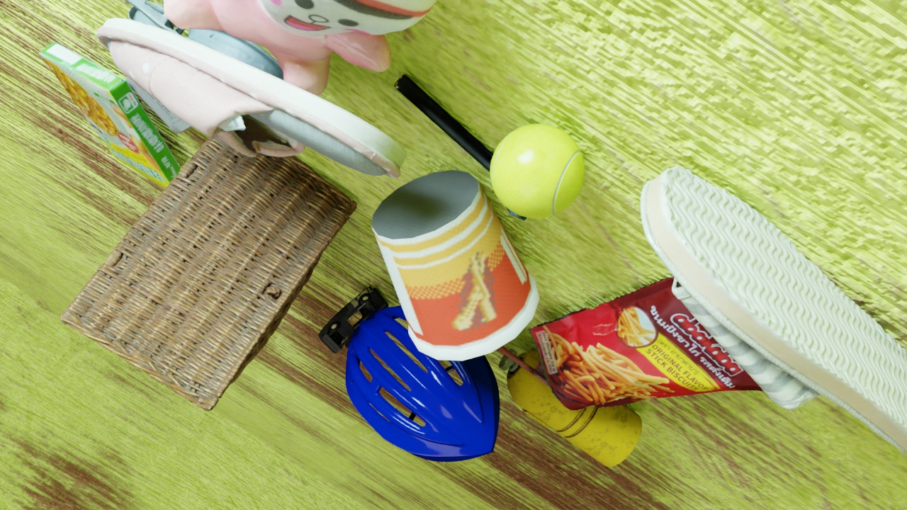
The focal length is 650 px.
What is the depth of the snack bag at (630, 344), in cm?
59.6
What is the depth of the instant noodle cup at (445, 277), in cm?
56.1
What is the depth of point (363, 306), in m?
0.802
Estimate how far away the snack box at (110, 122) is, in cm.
75.7
